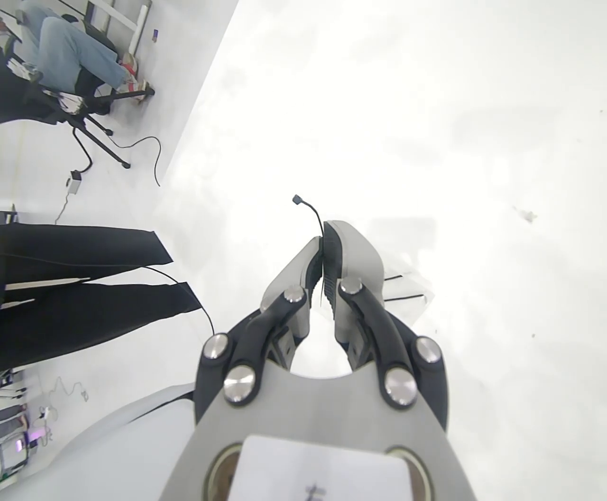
* **the point at (545, 387) camera depth:** 0.184 m
* **range to the point at (107, 82):** 1.530 m
* **the point at (409, 257) depth (from camera):** 0.235 m
* **measured depth of the point at (528, 389):** 0.190 m
* **the point at (103, 90) to the point at (107, 82) dist:** 0.219 m
* **range the point at (74, 108) to the point at (409, 257):** 2.143 m
